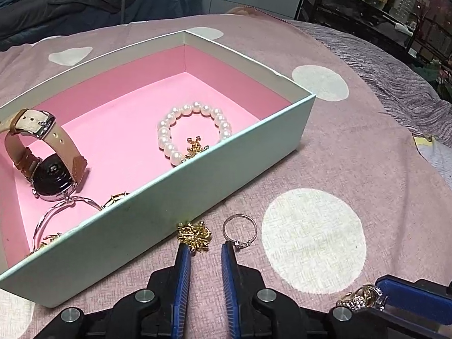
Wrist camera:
Of the gold brooch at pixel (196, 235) and the brown-strapped watch, the more compact one in real life is the gold brooch.
Taking the brown-strapped watch as reference, the gold brooch appears on the right side in the photo.
The way the brown-strapped watch must go, vertically in the frame, to land at the gold brooch is down.
